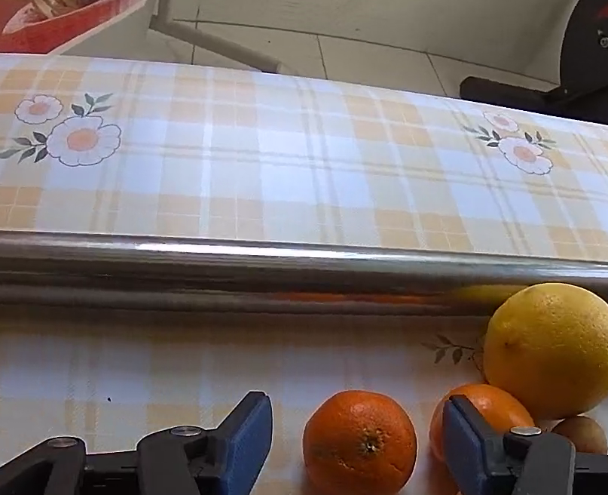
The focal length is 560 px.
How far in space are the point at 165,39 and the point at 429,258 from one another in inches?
41.19

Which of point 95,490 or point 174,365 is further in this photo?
point 174,365

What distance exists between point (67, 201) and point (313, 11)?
1174mm

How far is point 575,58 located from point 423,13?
15.44 inches

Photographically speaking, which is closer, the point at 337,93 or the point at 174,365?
the point at 174,365

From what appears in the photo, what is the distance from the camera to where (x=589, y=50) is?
112.8cm

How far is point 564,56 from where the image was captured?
1.228 metres

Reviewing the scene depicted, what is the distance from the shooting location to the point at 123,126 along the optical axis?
0.281 m

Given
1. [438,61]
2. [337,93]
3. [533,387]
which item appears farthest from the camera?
[438,61]

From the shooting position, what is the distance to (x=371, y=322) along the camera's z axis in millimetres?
233

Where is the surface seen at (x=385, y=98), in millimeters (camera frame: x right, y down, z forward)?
(51, -96, 353)

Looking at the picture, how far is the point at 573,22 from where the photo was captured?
3.914 ft

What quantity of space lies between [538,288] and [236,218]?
0.134 meters

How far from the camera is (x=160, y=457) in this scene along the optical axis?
0.091m

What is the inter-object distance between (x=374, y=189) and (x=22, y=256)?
175 mm

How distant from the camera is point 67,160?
0.257 m

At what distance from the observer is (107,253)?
0.640ft

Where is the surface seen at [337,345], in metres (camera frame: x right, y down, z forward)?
(0.013, 0.039, 0.223)

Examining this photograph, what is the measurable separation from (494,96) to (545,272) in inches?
46.54

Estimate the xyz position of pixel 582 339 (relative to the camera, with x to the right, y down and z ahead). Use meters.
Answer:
(0.103, 0.034, 0.189)

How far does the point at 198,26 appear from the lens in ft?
4.034

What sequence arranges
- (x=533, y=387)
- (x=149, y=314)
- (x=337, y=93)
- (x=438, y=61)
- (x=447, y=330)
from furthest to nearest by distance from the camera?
(x=438, y=61) > (x=337, y=93) > (x=447, y=330) > (x=149, y=314) > (x=533, y=387)

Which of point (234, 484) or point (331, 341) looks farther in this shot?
point (331, 341)
